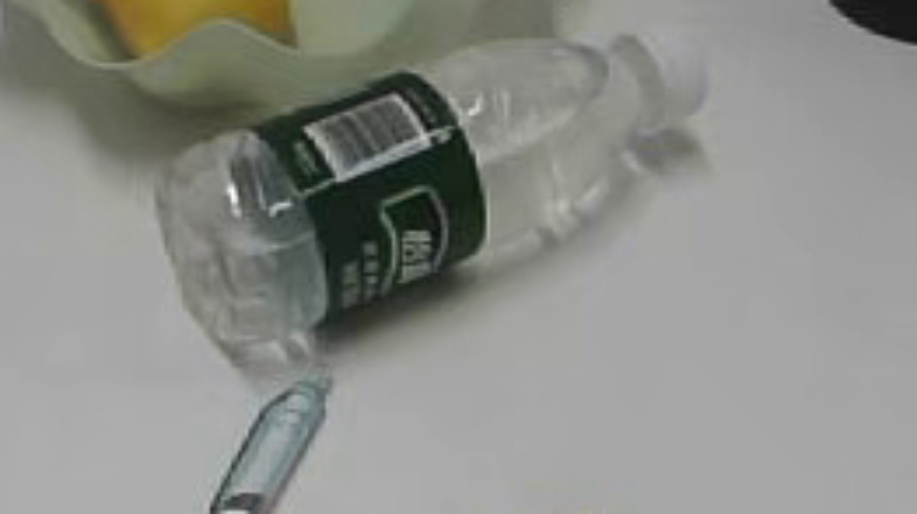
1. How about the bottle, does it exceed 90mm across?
no
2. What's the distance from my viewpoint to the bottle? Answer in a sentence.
The bottle appears at a camera distance of 464mm.
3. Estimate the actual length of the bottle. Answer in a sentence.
Tip to tip, the bottle measures about 175mm.
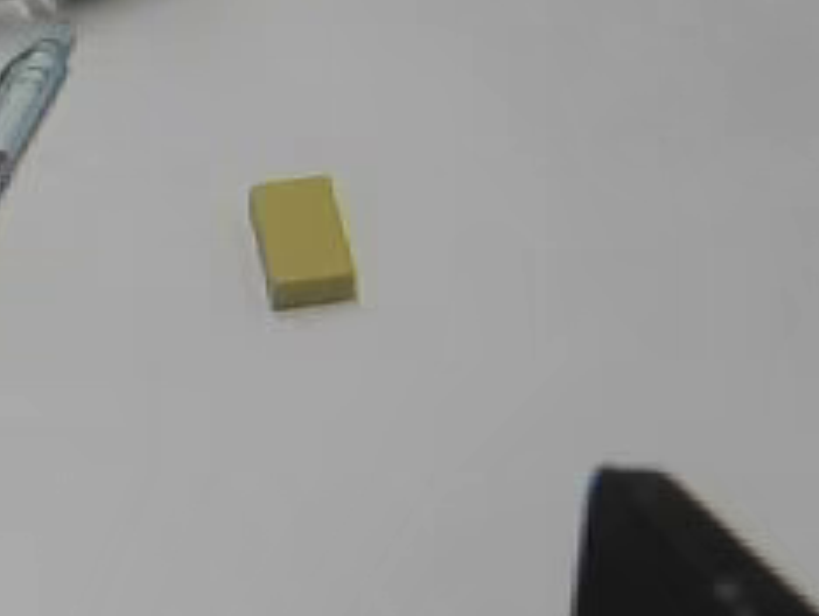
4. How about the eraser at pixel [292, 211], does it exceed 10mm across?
yes
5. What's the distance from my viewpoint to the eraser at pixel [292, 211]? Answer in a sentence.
The eraser at pixel [292, 211] appears at a camera distance of 434mm.
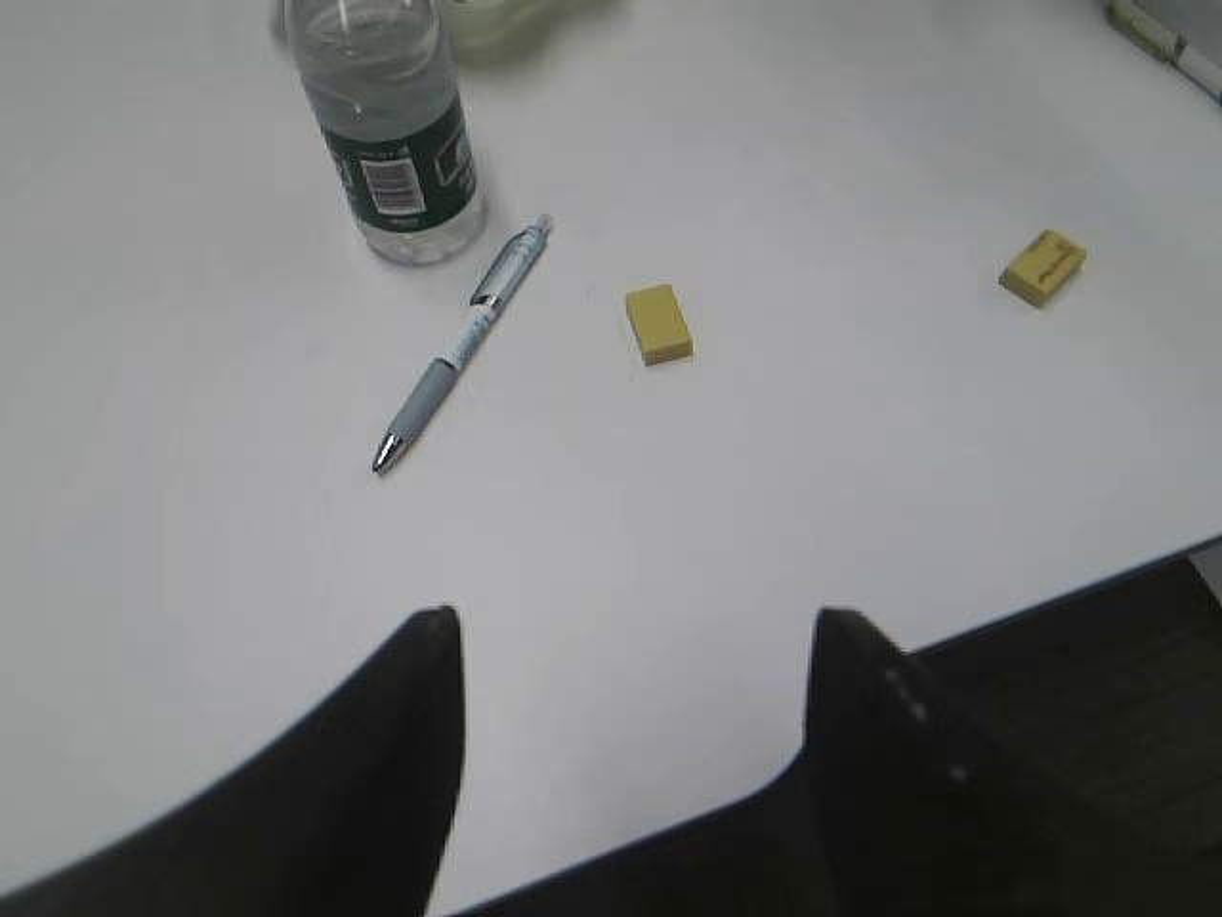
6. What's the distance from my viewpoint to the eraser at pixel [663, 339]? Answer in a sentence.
The eraser at pixel [663, 339] appears at a camera distance of 397mm.
